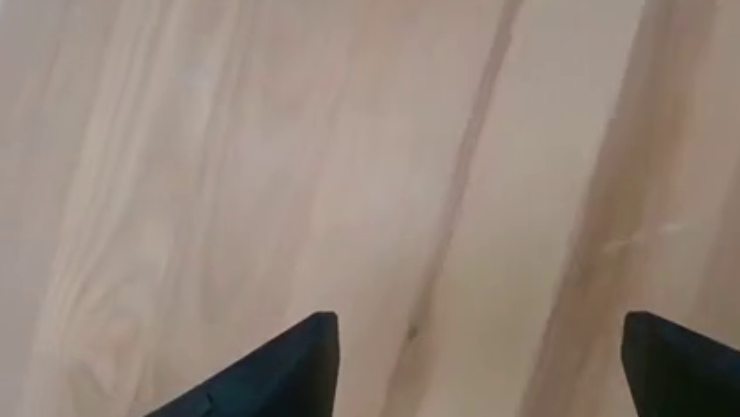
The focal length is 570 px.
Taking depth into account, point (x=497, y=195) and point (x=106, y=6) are 16.3 centimetres apart.
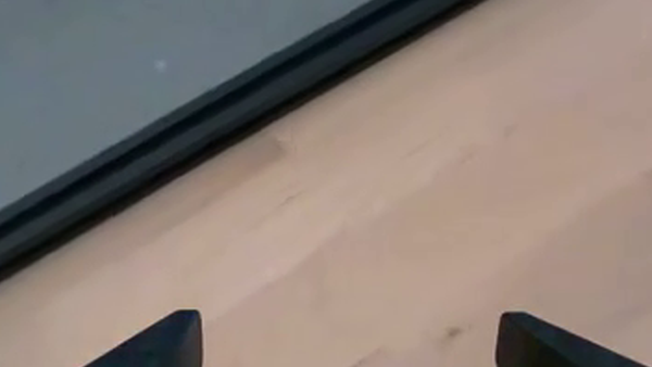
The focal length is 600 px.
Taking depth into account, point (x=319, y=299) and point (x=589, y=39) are 18.0 centimetres apart.
